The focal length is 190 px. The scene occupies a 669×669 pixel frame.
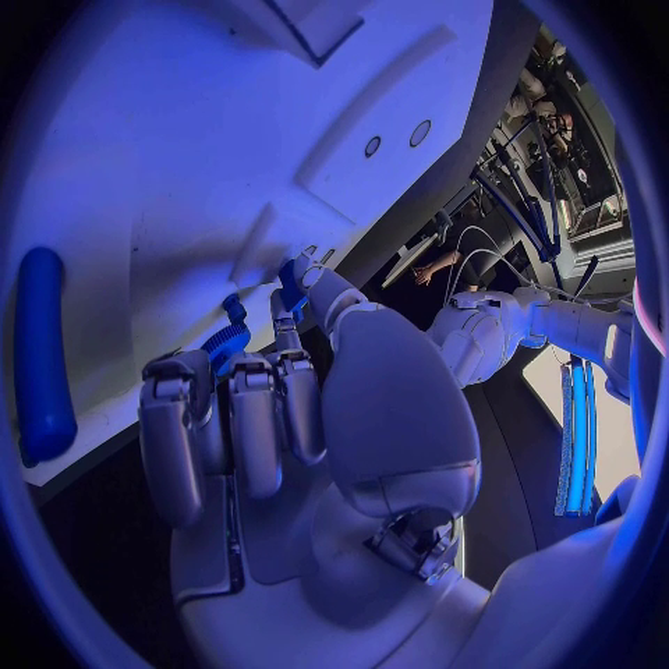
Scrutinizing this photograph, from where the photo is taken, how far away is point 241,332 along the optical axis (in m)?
0.17

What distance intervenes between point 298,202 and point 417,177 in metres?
0.16

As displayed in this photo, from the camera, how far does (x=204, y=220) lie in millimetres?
65

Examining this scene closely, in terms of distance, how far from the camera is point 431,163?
15.6cm

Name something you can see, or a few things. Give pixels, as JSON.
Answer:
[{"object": "board", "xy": [209, 140]}, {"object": "blue rod", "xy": [43, 356]}]

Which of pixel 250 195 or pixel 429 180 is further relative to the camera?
pixel 429 180

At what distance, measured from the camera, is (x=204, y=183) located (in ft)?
0.17

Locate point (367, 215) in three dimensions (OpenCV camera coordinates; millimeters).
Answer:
(38, -96, 171)

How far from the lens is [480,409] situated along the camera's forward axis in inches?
67.50

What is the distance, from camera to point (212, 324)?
135mm

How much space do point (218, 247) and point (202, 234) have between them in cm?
1.3

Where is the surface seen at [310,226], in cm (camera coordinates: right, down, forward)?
(-1.3, -6.0, 12.0)

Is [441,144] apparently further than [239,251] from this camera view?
Yes

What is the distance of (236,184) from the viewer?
65 mm

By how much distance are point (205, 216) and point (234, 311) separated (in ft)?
0.23

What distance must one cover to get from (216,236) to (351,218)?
112mm

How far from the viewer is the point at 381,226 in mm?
247

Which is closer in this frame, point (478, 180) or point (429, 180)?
point (429, 180)
